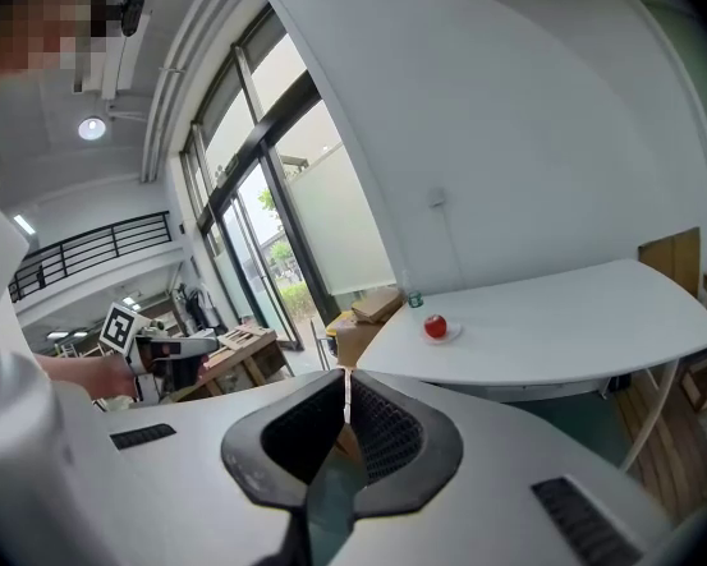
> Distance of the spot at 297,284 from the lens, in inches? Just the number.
85.1
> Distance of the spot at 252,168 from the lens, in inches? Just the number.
71.9
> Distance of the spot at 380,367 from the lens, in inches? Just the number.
22.9
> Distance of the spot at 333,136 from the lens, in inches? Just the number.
50.9
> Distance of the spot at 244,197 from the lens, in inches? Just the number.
83.9
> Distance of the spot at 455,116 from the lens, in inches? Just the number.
26.5
